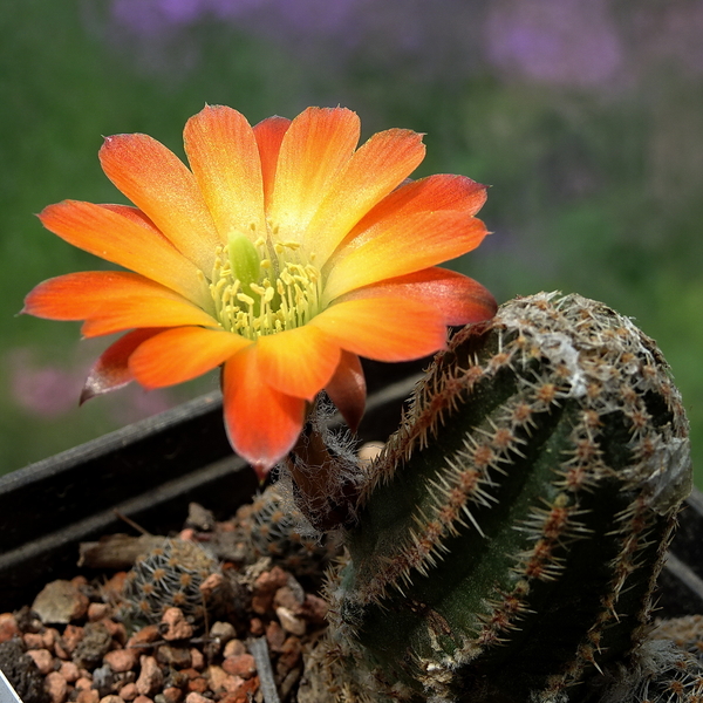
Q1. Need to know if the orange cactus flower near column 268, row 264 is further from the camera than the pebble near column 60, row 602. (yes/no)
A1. No

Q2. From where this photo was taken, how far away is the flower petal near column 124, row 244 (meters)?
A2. Around 0.108 meters

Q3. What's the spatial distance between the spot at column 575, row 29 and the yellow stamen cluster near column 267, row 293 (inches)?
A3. Around 3.7 inches

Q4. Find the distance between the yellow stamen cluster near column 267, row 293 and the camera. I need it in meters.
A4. Around 0.111 meters

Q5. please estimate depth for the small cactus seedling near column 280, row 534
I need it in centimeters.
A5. Around 14.1 centimeters

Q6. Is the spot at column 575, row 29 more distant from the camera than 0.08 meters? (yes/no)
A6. Yes

